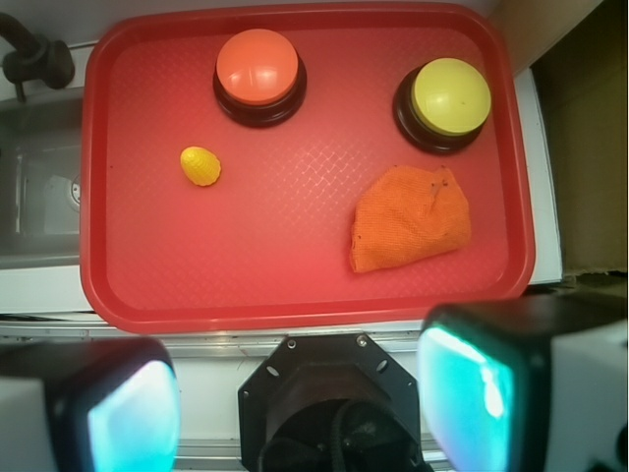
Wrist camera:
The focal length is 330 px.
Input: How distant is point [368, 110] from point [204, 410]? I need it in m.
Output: ~0.310 m
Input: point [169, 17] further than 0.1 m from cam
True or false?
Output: True
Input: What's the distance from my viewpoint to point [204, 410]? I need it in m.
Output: ~0.279 m
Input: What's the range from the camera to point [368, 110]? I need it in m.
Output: ~0.301 m
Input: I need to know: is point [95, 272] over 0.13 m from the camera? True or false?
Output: True
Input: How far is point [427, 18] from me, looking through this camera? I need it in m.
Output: ~0.304 m
